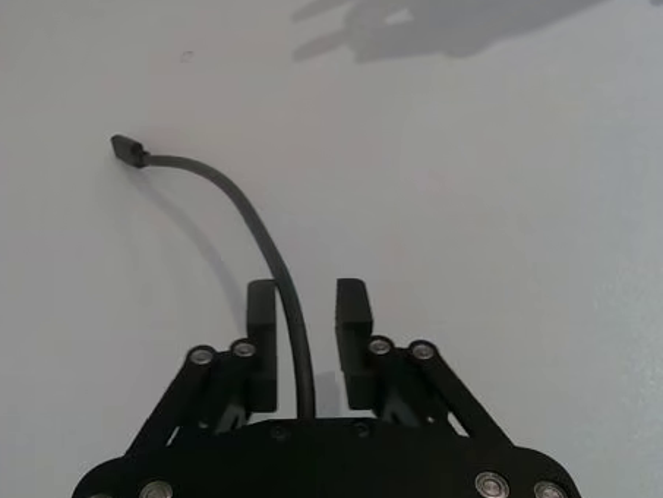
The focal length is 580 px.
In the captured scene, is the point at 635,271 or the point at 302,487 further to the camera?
the point at 635,271

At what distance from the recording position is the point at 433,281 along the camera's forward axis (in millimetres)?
228

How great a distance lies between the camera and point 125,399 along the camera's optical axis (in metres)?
0.256

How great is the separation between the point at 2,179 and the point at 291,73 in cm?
20.3

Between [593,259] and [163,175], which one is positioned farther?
[163,175]

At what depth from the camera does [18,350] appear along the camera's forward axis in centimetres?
28.3

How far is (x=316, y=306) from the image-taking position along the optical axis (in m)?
0.240

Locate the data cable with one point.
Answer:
(245, 202)

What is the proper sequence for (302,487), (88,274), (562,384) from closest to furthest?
(302,487)
(562,384)
(88,274)

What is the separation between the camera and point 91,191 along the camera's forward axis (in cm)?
32.9

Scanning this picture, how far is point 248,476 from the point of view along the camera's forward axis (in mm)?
104

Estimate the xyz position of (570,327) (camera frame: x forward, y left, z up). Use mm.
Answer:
(204, -82, -27)

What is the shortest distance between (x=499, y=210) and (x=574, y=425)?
83mm

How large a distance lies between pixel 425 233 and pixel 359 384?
0.100 meters

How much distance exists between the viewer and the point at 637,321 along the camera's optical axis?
198 millimetres

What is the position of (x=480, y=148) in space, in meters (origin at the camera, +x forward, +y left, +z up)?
(0.247, -0.062, 0.042)

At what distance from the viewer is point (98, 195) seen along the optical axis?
325 mm

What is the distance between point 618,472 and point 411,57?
197 millimetres
